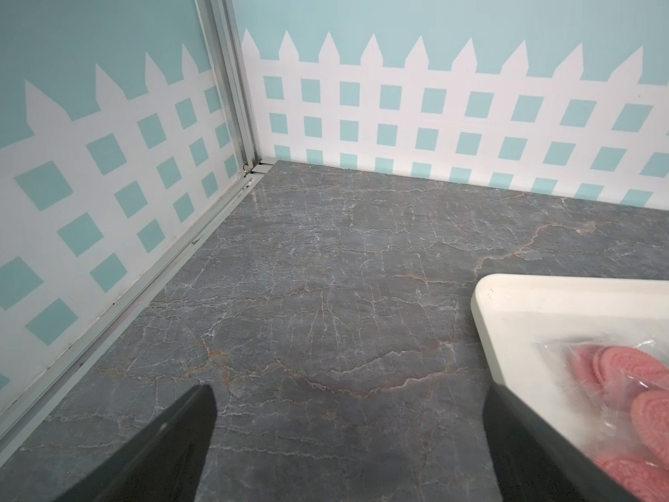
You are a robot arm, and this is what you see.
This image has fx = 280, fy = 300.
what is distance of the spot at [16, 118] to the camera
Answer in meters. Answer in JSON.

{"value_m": 0.219}

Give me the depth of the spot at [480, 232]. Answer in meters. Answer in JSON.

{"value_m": 0.318}

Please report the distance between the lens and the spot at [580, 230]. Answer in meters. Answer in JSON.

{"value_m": 0.318}

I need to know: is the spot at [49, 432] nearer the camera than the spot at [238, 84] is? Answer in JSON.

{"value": true}

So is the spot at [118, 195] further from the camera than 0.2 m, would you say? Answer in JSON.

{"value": true}

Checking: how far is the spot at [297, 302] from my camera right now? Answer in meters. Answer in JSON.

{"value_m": 0.255}

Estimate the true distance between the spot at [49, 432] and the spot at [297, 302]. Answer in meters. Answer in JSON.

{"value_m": 0.174}

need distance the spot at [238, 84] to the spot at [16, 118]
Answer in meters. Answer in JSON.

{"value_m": 0.255}

